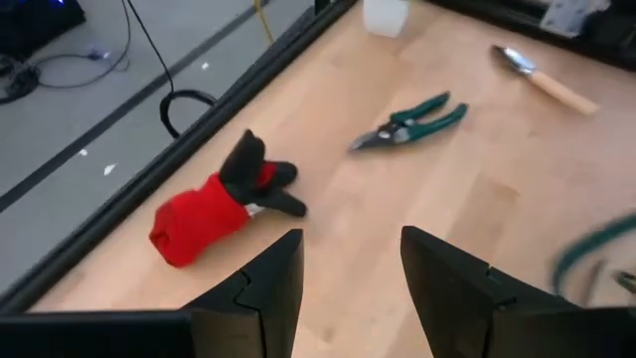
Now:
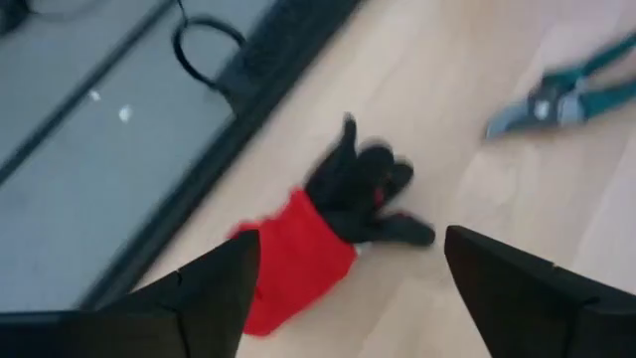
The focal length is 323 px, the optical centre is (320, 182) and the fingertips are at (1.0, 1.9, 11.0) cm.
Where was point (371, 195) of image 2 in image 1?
[257, 175]
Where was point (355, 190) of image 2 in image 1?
[246, 171]
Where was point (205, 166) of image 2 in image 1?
[153, 169]
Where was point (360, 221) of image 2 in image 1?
[248, 191]
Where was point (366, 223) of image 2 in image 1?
[253, 193]
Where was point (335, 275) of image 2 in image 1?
[230, 226]
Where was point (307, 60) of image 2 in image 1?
[239, 106]
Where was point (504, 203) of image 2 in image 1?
[357, 193]
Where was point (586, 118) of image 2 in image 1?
[413, 140]
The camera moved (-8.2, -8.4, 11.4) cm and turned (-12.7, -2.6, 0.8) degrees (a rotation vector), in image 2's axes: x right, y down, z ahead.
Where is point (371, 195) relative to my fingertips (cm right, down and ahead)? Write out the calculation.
Same point in image 1: (257, 175)
Lens distortion: small
Without the rotation = (257, 175) rotated by (12.7, 2.6, -0.8) degrees = (270, 103)
Disparity in x = 270 - 371 = -101 px
Pixels from centre = 270 - 320 = -50 px
Depth = (focal length * move right - pixels from centre * move ahead) / disparity = (323 * (-8.2) - (-50) * 11.4) / (-101) = (-2648.6 - (-570)) / (-101) = -2078.6 / (-101) = 20.6 cm
Right of the camera = (x - centre x) * depth / focal length = (371 - 320) * 20.6 / 323 = 3.3 cm
Down from the camera = (y - centre y) * depth / focal length = (195 - 182) * 20.6 / 323 = 0.8 cm
Offset = (right, down, depth) - fingertips = (3.3, 0.8, 20.6) - (1.0, 1.9, 11.0) = (2.3, -1.1, 9.6) cm
If I closed now, would that point be between the fingertips? no
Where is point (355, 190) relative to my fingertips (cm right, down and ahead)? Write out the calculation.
Same point in image 1: (246, 171)
Lens distortion: small
Without the rotation = (246, 171) rotated by (12.7, 2.6, -0.8) degrees = (259, 99)
Disparity in x = 259 - 355 = -96 px
Pixels from centre = 259 - 320 = -61 px
Depth = (focal length * move right - pixels from centre * move ahead) / disparity = (323 * (-8.2) - (-61) * 11.4) / (-96) = (-2648.6 - (-695.4)) / (-96) = -1953.2 / (-96) = 20.3 cm
Right of the camera = (x - centre x) * depth / focal length = (355 - 320) * 20.3 / 323 = 2.2 cm
Down from the camera = (y - centre y) * depth / focal length = (190 - 182) * 20.3 / 323 = 0.5 cm
Offset = (right, down, depth) - fingertips = (2.2, 0.5, 20.3) - (1.0, 1.9, 11.0) = (1.2, -1.4, 9.3) cm
If I closed now, would that point be between the fingertips? no
